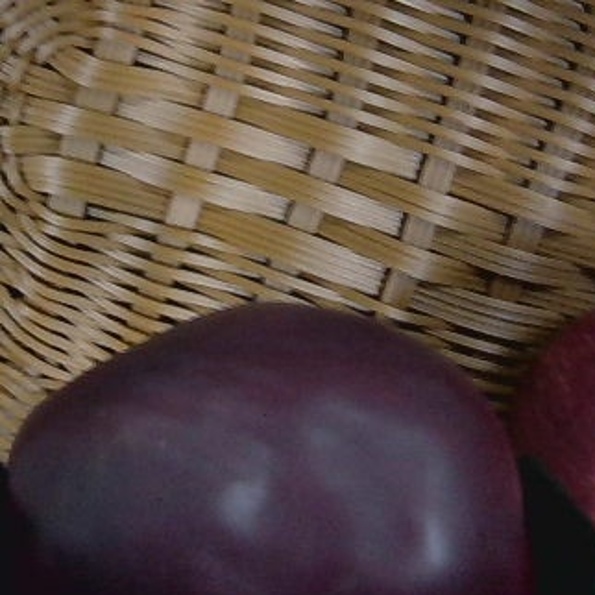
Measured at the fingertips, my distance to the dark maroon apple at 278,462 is 4cm.
